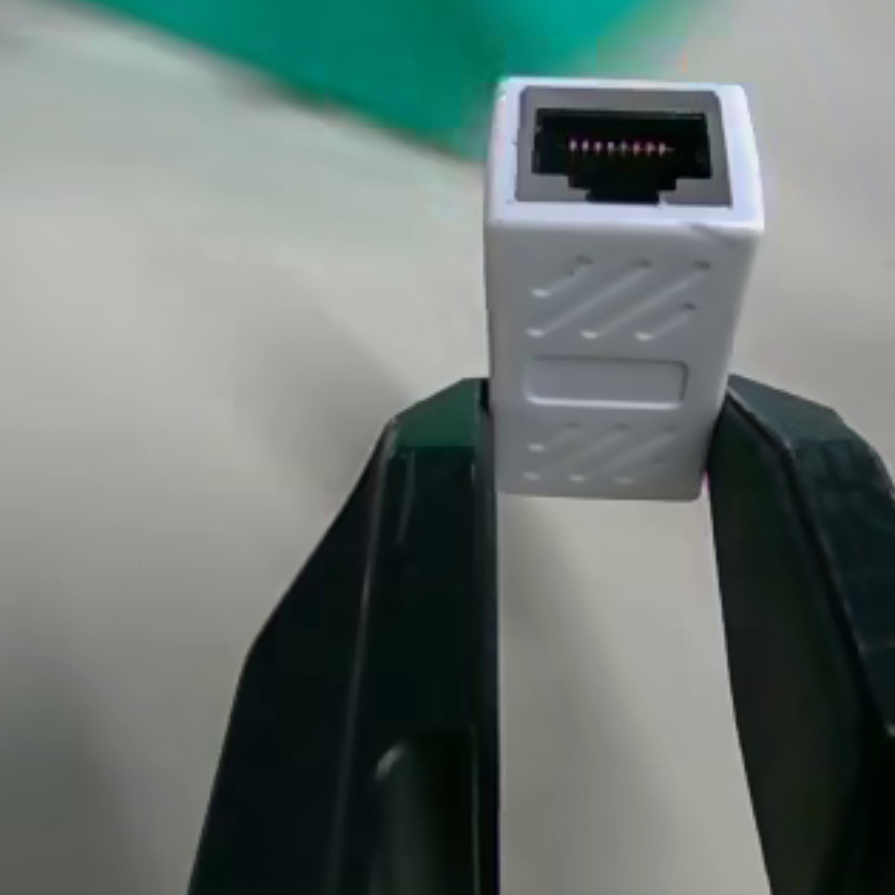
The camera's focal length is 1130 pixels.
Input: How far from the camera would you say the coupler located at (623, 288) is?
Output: 9 centimeters.
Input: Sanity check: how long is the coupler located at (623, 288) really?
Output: 4 centimeters.
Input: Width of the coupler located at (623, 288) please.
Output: 2 centimeters.
